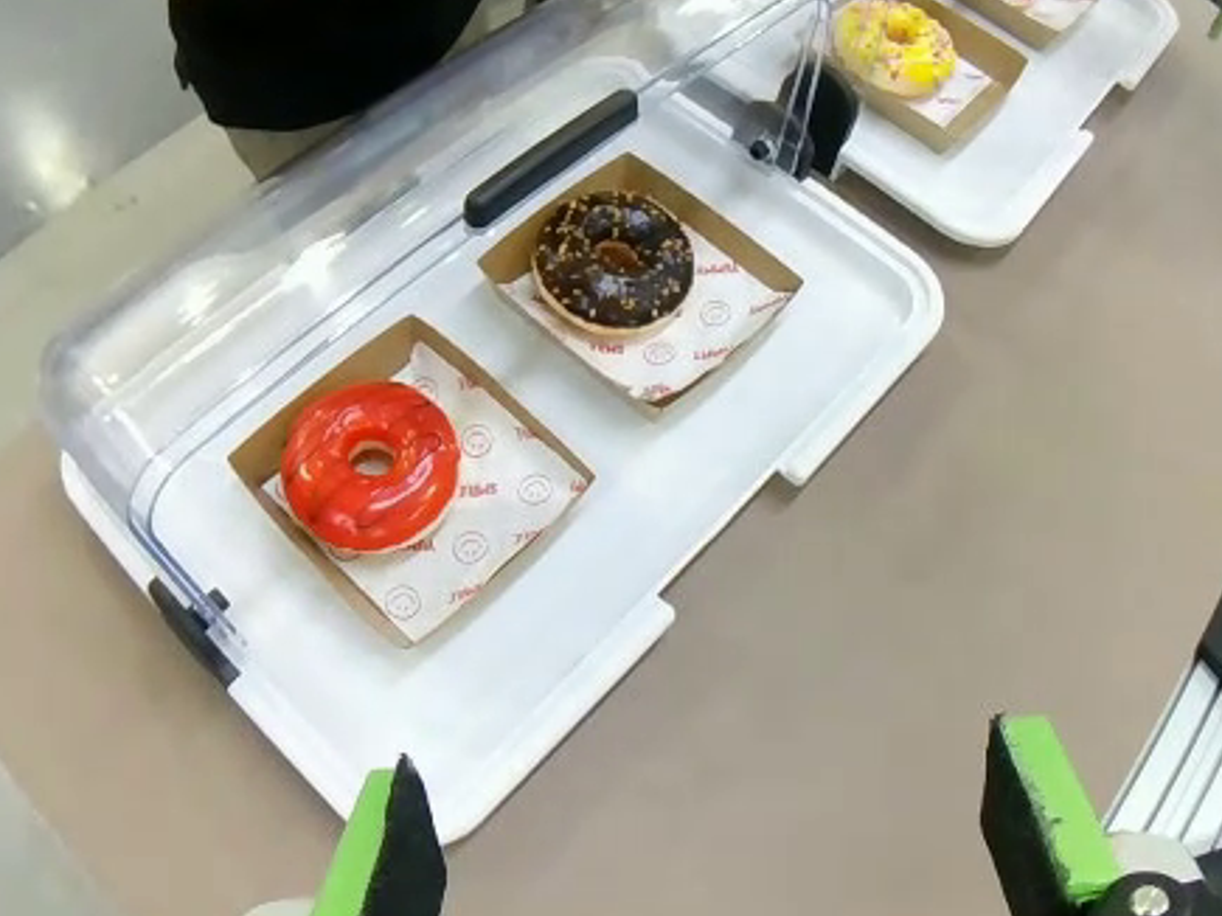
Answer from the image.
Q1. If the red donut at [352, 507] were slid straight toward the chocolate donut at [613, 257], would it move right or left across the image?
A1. Right

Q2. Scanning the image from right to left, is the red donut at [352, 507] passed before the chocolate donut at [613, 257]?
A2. No

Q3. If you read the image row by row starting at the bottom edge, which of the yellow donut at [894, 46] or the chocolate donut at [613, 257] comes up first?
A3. The chocolate donut

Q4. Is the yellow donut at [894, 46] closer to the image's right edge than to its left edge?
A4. Yes

